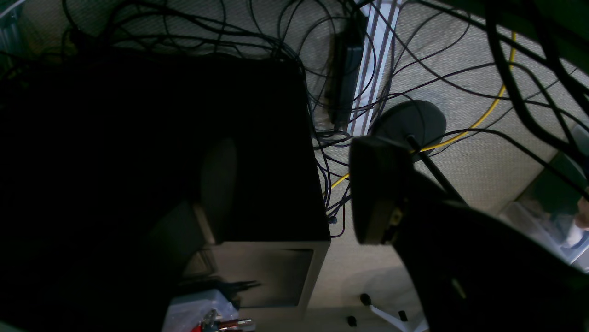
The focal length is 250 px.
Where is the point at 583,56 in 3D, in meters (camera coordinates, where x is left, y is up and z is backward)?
(-0.185, 0.073, -0.158)

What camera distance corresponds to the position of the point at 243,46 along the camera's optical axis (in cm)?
54.5

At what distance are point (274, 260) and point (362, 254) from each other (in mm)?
923

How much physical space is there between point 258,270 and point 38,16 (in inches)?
26.99

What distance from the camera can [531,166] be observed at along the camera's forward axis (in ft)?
2.753

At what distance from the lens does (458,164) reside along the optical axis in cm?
82.2

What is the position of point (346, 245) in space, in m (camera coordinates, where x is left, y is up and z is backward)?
(-0.193, -0.314, -1.030)

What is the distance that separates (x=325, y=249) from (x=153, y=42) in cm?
57.1

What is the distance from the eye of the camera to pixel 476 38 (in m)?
0.564

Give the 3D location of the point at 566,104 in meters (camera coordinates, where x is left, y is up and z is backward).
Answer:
(-0.753, 0.181, -0.691)

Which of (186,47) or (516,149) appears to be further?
(516,149)

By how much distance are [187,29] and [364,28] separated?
1.203 feet

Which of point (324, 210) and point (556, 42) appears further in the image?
point (324, 210)

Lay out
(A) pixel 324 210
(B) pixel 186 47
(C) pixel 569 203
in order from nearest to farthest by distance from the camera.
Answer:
(A) pixel 324 210
(B) pixel 186 47
(C) pixel 569 203

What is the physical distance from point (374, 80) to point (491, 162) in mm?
552

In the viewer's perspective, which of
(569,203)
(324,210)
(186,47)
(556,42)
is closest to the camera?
(556,42)

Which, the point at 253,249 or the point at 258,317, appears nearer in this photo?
the point at 253,249

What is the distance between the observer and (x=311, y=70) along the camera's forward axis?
578 millimetres

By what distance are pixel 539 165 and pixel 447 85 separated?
524 mm

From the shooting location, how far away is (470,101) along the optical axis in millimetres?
671

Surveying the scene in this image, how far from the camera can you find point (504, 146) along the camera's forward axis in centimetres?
78.7

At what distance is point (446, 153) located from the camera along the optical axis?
793 mm

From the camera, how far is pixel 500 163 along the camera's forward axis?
828mm
